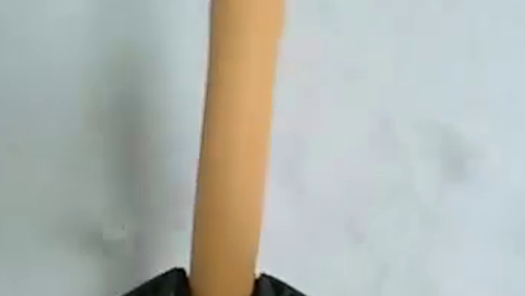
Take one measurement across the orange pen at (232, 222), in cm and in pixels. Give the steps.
Physical size ≈ 1.3 cm
Edge pixels: (194, 219), (261, 225)
Apparent size = √((261 - 194)² + (225 - 219)²) = 67 px
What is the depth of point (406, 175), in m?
0.15
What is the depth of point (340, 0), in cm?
14.1
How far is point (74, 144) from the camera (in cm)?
14.9
